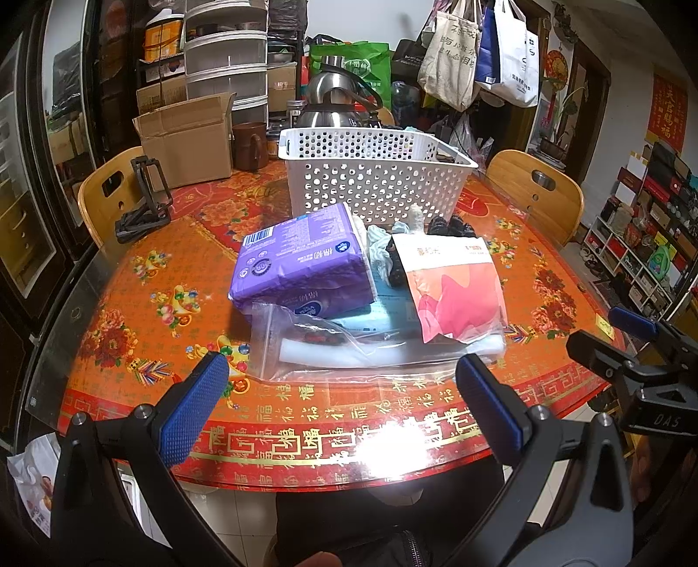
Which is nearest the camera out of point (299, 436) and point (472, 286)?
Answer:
point (299, 436)
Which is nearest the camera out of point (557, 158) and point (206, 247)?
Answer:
point (206, 247)
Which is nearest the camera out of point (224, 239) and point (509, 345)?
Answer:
point (509, 345)
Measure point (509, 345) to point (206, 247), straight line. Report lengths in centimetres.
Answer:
around 44.4 centimeters
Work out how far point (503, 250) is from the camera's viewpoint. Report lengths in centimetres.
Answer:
around 41.6 centimeters
